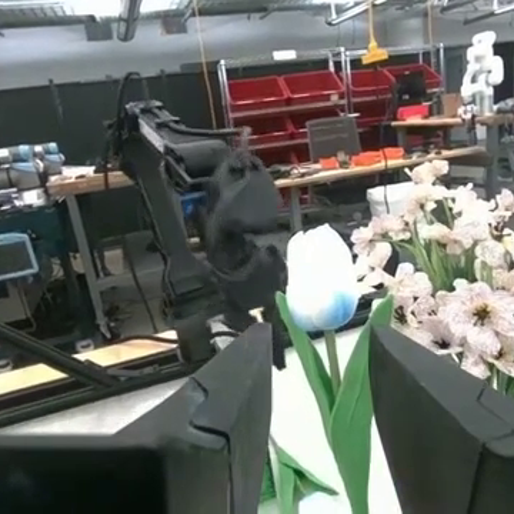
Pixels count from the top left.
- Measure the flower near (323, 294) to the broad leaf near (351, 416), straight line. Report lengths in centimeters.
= 5
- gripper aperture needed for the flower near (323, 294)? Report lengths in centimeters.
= 3
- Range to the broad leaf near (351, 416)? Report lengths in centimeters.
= 19
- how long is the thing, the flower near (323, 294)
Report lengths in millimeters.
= 45
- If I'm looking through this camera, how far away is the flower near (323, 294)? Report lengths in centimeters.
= 20
